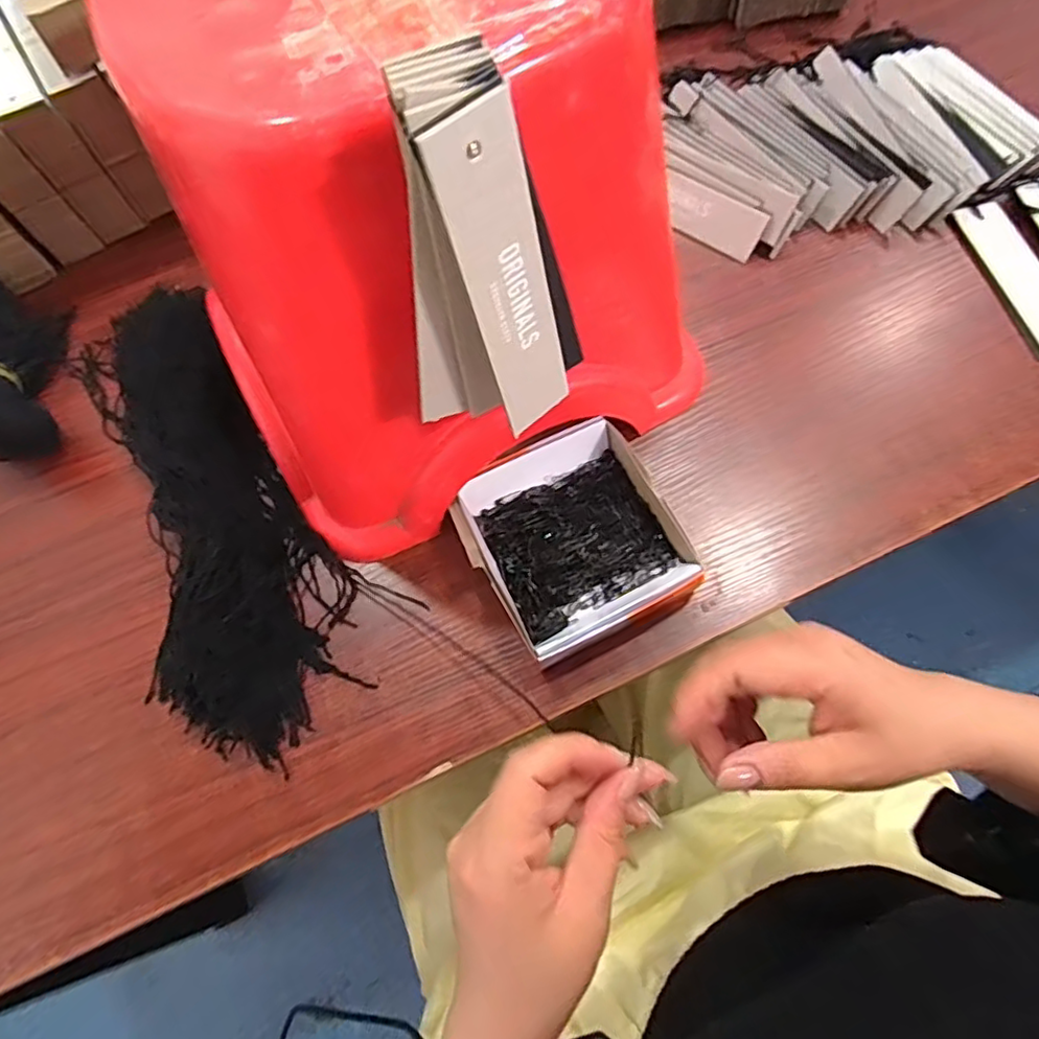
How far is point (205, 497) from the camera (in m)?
0.37
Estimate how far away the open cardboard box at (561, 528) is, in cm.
35.4
